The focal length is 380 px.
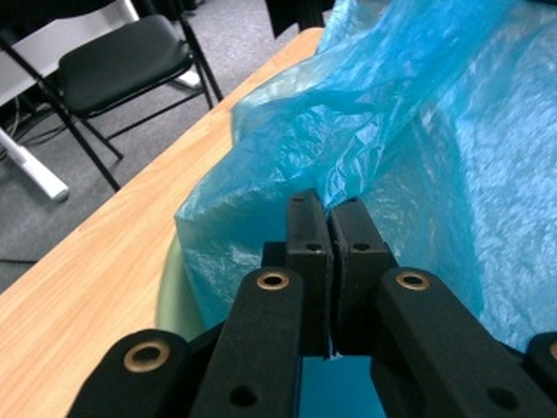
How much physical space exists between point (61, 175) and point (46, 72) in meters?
0.422

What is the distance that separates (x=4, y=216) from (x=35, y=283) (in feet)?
4.331

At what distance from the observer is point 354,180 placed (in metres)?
0.126

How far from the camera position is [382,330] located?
7.6 centimetres

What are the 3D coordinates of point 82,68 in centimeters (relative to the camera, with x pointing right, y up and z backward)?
(-57.1, 40.9, -110.8)

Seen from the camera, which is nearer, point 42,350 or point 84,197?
point 42,350

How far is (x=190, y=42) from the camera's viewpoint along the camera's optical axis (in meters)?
1.071

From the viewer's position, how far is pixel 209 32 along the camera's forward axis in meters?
2.046

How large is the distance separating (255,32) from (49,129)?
110.1cm

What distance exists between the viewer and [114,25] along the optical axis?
170.4cm

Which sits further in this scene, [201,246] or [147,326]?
[147,326]

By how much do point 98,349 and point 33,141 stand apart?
1741mm

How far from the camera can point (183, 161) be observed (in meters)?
0.494

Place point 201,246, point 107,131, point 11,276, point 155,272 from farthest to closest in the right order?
point 107,131 → point 11,276 → point 155,272 → point 201,246

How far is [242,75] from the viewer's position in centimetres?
170.6

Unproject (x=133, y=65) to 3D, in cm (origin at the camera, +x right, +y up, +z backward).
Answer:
(-40.4, 40.0, -105.7)

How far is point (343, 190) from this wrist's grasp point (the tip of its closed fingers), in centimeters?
1.8

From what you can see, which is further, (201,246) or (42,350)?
(42,350)

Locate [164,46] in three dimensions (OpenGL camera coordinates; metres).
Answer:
(-0.325, 0.465, -1.083)

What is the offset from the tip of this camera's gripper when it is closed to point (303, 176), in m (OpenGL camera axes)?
(-0.003, 0.018, -0.010)

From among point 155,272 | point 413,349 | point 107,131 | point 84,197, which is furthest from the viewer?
point 107,131

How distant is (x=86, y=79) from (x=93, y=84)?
0.047m

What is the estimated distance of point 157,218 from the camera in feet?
1.450

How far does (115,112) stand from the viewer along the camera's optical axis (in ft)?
5.692

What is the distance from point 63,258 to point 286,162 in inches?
15.88

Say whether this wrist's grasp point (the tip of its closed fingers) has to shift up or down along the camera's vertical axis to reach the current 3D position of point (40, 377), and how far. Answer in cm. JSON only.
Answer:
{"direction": "down", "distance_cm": 14.8}

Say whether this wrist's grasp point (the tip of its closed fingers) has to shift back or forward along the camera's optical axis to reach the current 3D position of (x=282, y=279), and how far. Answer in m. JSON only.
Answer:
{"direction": "back", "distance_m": 0.039}
